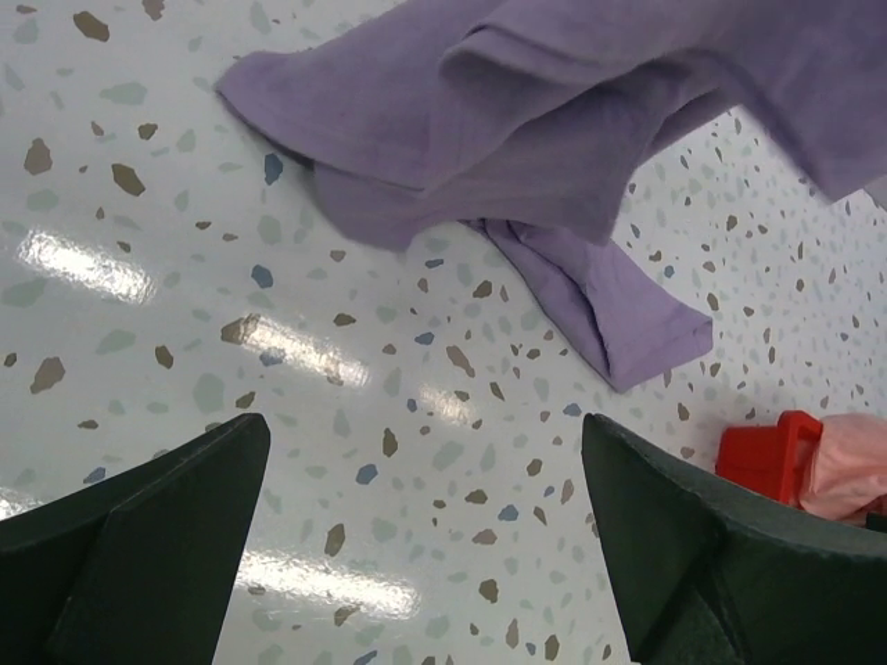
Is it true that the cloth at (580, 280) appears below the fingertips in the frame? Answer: no
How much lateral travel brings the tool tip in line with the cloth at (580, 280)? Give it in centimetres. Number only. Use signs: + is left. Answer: -11.8
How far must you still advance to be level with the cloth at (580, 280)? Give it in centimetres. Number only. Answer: 26.1
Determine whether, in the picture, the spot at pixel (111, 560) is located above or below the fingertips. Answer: below
